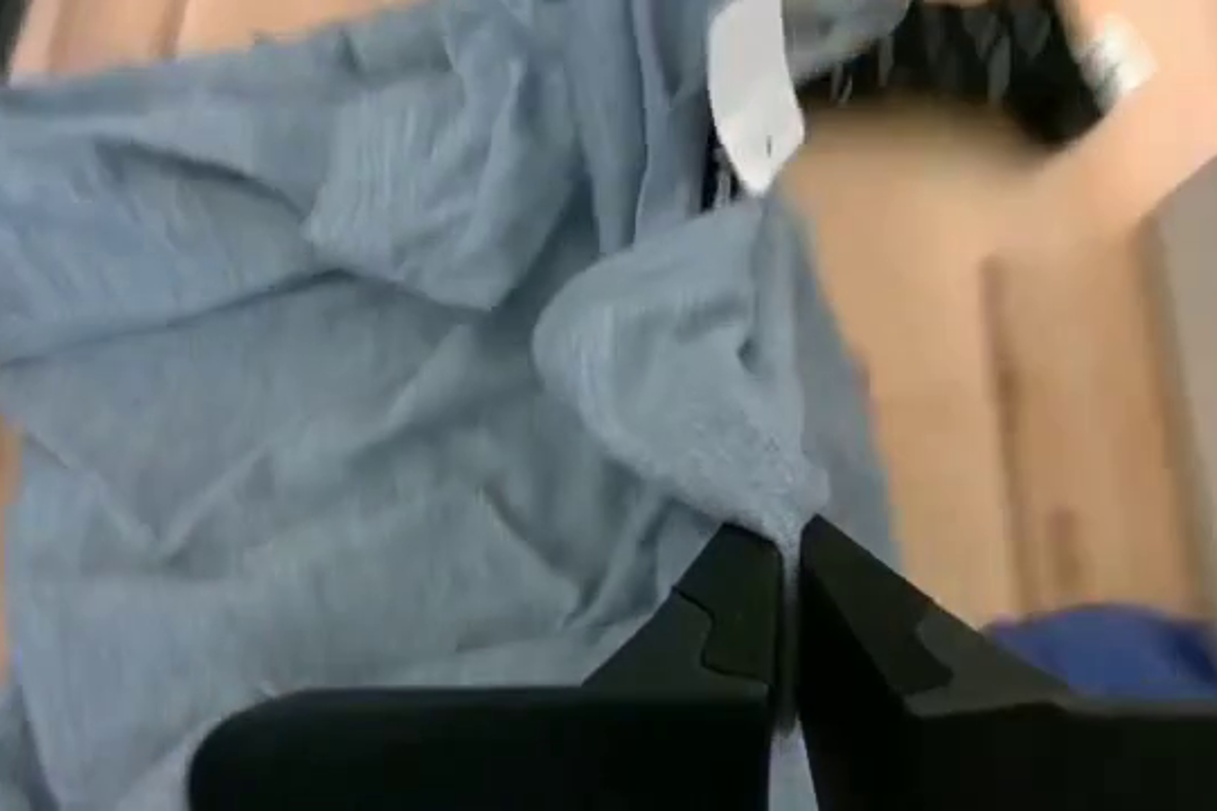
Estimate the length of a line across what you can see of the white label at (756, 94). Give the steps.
Real size ≈ 1.7 cm
Edges: (711, 103), (793, 88)
Size in the image = √((793 - 711)² + (103 - 88)²) = 83 px
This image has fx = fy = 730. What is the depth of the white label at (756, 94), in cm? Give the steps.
Distance from the camera = focal length · real size / size in the image = 730 · 1.7 / 83 = 15.0 cm
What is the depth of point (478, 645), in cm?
21.4
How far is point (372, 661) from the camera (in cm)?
21.1
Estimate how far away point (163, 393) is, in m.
0.224
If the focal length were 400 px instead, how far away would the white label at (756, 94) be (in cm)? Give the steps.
Distance from the camera = focal length · real size / size in the image = 400 · 1.7 / 83 = 8.2 cm
